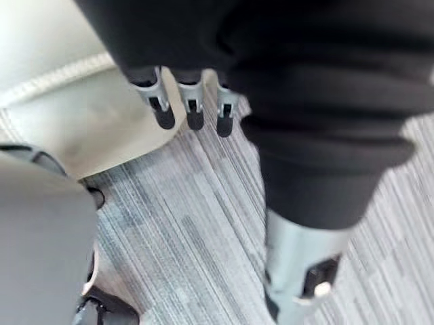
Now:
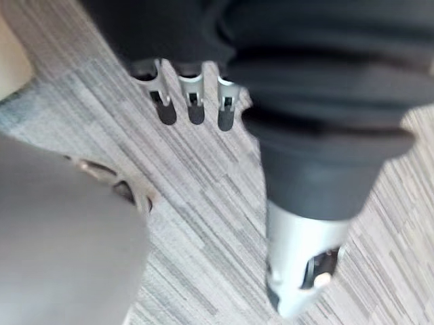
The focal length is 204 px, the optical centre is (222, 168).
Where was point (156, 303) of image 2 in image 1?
out of view
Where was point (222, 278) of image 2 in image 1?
out of view
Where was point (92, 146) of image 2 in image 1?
[195, 191]
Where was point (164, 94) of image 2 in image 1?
moved
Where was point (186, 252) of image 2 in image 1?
[250, 299]
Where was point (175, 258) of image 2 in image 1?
[240, 303]
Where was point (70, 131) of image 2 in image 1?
[182, 176]
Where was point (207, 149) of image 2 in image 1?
hidden
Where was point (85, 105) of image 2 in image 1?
[196, 157]
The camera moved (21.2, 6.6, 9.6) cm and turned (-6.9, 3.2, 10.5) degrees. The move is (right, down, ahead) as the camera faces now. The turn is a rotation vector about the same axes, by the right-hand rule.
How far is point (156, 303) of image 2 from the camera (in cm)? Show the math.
Same point in image 1: out of view, so can't triangulate
Depth by eye ≈ 53.2 cm
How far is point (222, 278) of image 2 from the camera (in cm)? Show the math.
Same point in image 1: out of view, so can't triangulate
Depth by eye ≈ 60.5 cm
